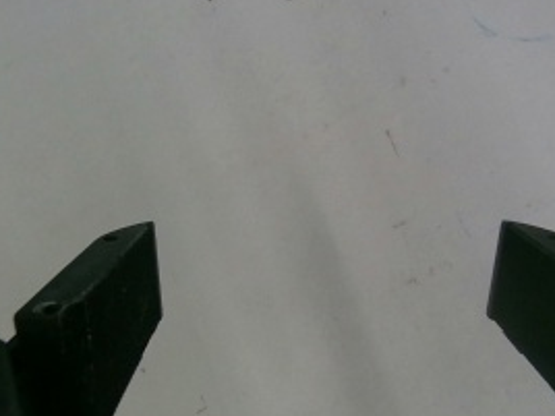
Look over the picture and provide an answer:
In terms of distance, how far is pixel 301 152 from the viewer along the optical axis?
22.0 cm

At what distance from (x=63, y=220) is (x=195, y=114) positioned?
84 millimetres

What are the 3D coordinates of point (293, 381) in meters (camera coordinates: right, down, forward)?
(0.007, 0.082, 0.209)

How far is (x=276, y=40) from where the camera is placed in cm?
22.7

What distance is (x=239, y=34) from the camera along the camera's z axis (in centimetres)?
22.8

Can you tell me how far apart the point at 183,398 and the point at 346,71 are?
17.7cm

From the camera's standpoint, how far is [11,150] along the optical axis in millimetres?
230

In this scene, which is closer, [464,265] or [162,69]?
[464,265]

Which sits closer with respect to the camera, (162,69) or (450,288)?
(450,288)

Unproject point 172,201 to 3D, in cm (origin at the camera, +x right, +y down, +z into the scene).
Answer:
(-5.1, -0.3, 22.2)

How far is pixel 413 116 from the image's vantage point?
0.218 meters

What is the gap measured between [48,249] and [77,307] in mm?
178

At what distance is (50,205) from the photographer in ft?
0.741

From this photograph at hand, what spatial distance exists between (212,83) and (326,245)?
0.321 ft

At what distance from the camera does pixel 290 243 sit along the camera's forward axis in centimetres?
21.6

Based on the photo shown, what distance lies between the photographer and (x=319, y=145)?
8.65 inches

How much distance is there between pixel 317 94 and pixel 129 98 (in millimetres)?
94

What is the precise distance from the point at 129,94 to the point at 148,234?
0.514ft

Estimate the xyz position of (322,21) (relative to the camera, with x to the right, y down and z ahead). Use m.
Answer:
(0.022, -0.093, 0.226)

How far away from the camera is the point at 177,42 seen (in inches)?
9.07

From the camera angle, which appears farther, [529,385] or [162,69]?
[162,69]
